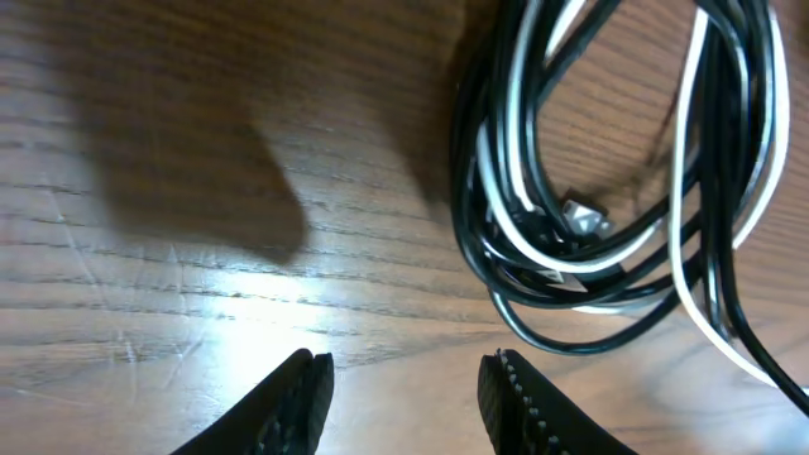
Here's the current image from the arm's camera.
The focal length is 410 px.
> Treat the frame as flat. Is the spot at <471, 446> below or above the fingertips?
below
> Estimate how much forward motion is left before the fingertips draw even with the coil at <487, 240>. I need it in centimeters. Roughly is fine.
3 centimeters
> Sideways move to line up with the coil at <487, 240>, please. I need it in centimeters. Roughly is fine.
right: 2 centimeters
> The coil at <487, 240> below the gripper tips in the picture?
no
